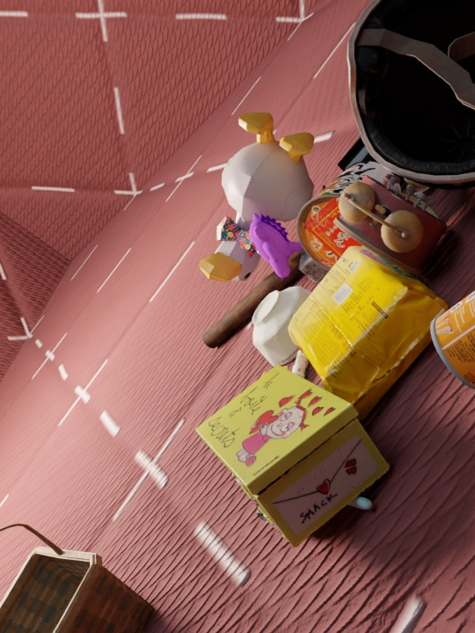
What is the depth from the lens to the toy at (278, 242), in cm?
116.4
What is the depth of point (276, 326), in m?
1.065
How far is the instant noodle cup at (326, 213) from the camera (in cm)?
106.5
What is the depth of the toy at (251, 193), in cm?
127.1
